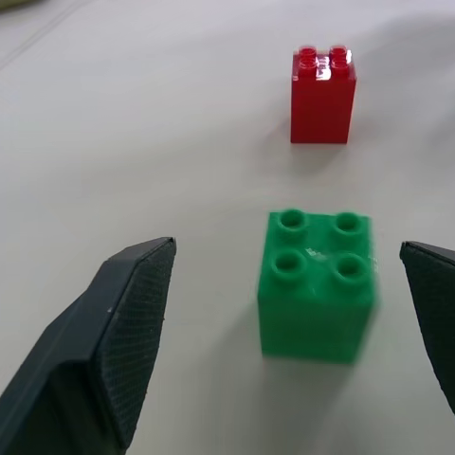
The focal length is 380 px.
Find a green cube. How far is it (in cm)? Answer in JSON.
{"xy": [318, 284], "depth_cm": 9.9}
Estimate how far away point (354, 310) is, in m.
0.096
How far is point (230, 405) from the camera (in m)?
0.111
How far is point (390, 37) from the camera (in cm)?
29.4
